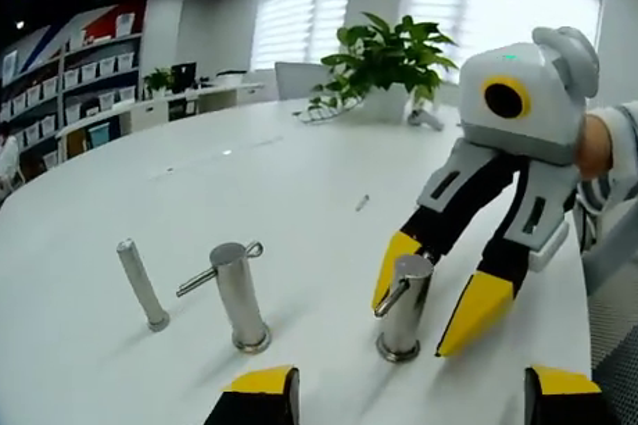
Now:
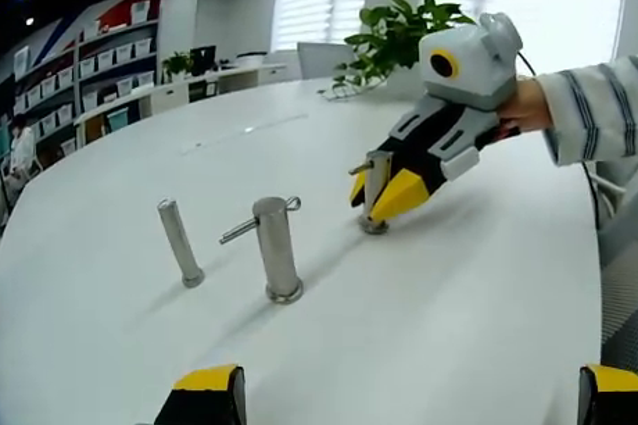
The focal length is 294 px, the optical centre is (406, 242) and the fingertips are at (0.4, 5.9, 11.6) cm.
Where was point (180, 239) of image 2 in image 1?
[141, 280]
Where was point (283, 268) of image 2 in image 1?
[248, 317]
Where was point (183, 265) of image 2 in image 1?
[147, 308]
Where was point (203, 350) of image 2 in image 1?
[171, 399]
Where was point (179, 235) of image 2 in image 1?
[140, 276]
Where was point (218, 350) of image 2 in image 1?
[186, 402]
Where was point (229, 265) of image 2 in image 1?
[195, 308]
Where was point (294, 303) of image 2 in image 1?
[262, 352]
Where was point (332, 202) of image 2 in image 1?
[303, 239]
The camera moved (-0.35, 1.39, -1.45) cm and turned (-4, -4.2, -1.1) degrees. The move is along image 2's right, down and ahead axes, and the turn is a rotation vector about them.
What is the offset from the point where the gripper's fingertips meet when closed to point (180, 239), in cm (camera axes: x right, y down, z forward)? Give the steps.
Same point in image 1: (141, 280)
Lens distortion: too large to triangulate
Depth by eye ≈ 14.7 cm
Right of the camera ≈ -14.5 cm
Down from the camera ≈ -0.2 cm
From the fingertips = (right, down, depth) − fingertips = (-14.5, -0.2, 14.7) − (0.4, 5.9, 11.6) = (-14.9, -6.1, 3.1) cm
Between the fingers? no
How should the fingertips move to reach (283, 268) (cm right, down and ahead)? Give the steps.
Same point in image 1: (248, 317)
Lens distortion: too large to triangulate
Depth by eye ≈ 16.0 cm
Right of the camera ≈ -7.2 cm
Down from the camera ≈ 1.5 cm
From the fingertips = (right, down, depth) − fingertips = (-7.2, 1.5, 16.0) − (0.4, 5.9, 11.6) = (-7.6, -4.4, 4.4) cm
Between the fingers? no
